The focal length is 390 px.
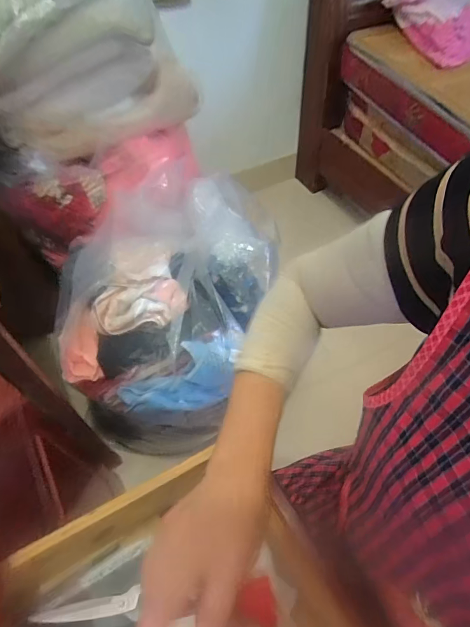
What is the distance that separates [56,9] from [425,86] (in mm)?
908

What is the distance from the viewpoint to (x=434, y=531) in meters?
0.212

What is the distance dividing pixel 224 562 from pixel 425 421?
0.536 feet

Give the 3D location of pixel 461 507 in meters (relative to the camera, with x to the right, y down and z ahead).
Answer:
(0.132, 0.113, 0.198)

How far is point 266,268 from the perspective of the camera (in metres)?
0.871

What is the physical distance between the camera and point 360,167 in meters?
1.681

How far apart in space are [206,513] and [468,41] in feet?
4.870

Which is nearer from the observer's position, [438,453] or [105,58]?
[438,453]

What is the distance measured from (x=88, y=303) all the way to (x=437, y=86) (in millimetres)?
1095

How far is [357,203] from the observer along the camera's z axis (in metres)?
1.841

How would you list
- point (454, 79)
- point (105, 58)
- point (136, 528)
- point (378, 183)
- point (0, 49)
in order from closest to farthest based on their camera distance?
point (136, 528) < point (0, 49) < point (105, 58) < point (454, 79) < point (378, 183)

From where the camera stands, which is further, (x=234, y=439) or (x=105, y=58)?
(x=105, y=58)

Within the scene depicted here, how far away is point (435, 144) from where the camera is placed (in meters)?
1.263

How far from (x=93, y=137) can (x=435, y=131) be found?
38.40 inches

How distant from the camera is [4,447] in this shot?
2.856ft

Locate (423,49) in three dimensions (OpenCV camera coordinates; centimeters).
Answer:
(54.5, -73.4, 120.3)

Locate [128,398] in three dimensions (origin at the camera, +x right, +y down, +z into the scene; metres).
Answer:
(-0.231, 0.193, 0.842)

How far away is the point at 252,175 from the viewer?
157.3 cm

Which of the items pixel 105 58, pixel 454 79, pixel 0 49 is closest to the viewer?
pixel 0 49

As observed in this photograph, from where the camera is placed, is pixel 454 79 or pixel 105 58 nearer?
pixel 105 58

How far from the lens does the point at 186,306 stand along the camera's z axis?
0.841 metres

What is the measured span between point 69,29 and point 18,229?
1.454ft

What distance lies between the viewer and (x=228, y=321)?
0.847 meters
